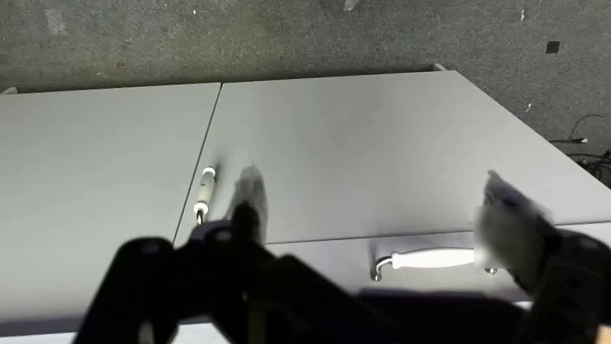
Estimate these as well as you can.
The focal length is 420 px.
> is there a white handle here
yes
